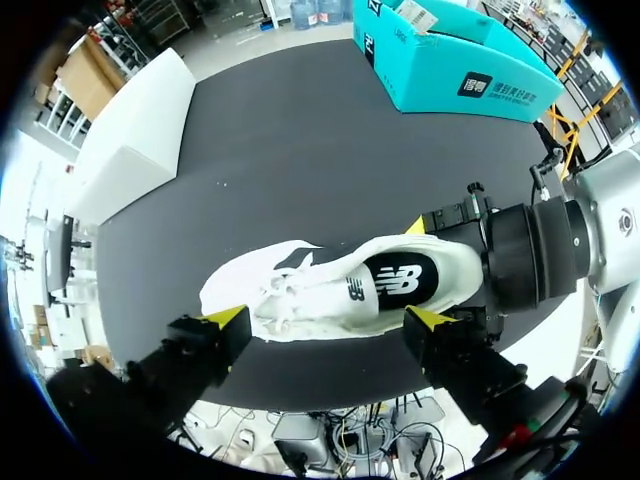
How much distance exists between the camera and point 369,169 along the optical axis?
270mm

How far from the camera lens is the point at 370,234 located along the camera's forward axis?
0.835 ft

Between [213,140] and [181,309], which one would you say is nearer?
[181,309]

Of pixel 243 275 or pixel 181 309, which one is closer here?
pixel 243 275

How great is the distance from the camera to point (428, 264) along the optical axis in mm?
203

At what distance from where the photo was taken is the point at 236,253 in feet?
0.870

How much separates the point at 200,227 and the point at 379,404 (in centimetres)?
102.5

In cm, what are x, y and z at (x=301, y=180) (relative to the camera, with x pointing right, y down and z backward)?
(-3.4, -7.1, -27.6)

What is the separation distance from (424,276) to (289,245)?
15.2 cm

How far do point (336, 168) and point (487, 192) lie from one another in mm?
236

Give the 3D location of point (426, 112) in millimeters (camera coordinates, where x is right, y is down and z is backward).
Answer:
(167, -204, -284)

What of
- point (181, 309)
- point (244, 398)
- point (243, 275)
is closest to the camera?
point (243, 275)

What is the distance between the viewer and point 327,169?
10.85 inches

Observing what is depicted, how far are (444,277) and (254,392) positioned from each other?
0.294m

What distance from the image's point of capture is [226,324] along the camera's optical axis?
8.1 cm

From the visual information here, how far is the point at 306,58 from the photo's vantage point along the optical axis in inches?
13.18

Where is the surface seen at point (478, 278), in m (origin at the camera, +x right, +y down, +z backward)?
(0.116, 0.035, -0.129)

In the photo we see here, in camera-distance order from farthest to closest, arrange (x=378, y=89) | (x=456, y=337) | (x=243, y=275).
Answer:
(x=378, y=89)
(x=243, y=275)
(x=456, y=337)

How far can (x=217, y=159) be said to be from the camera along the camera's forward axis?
0.298 meters

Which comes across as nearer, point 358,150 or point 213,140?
point 358,150

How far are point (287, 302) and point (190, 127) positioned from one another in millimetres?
401

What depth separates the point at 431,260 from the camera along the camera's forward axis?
0.203m

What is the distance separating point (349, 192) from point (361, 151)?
0.066m
